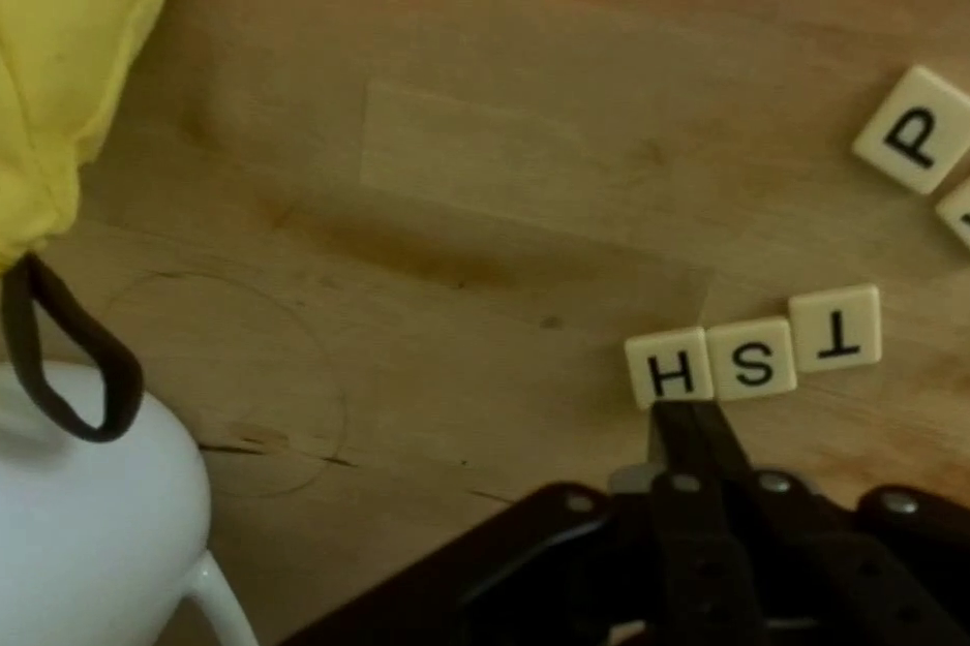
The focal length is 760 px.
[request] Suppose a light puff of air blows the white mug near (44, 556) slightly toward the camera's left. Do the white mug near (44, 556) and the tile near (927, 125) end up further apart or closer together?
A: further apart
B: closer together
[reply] A
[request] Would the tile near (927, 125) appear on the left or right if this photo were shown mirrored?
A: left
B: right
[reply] A
